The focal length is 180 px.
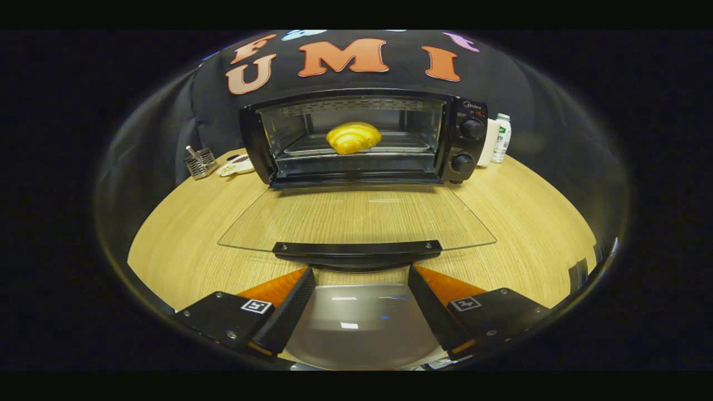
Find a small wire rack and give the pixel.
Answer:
(200, 161)

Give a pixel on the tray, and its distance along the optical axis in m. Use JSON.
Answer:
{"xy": [406, 146], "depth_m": 0.290}

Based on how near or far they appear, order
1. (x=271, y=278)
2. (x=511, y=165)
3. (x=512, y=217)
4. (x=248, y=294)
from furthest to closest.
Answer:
(x=511, y=165), (x=512, y=217), (x=271, y=278), (x=248, y=294)

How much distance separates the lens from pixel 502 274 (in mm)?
149

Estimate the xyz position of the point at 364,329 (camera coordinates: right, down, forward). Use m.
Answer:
(0.003, 0.114, 0.117)

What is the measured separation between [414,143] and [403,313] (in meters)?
0.310

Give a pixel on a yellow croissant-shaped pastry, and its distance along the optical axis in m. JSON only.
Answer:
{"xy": [354, 136], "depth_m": 0.229}

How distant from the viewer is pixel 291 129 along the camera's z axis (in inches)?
13.00

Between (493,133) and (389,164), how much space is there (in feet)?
0.962

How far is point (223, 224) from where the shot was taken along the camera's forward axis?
0.244 m

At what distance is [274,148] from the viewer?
0.905 feet

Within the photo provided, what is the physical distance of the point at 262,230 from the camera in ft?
0.759

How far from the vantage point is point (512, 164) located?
43.9cm

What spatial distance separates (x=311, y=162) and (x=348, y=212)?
0.122m

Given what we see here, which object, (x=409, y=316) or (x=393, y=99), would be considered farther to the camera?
(x=393, y=99)

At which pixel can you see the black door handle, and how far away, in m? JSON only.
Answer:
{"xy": [356, 253], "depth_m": 0.154}

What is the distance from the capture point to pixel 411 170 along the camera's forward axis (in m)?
0.303

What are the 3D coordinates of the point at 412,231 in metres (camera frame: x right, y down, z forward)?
(0.065, 0.033, 0.220)

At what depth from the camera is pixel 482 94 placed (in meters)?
0.504

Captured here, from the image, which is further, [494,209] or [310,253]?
[494,209]

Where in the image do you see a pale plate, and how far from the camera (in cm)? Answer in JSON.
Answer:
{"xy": [356, 329], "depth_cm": 11.8}

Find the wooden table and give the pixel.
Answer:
(529, 223)

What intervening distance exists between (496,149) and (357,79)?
1.937 ft
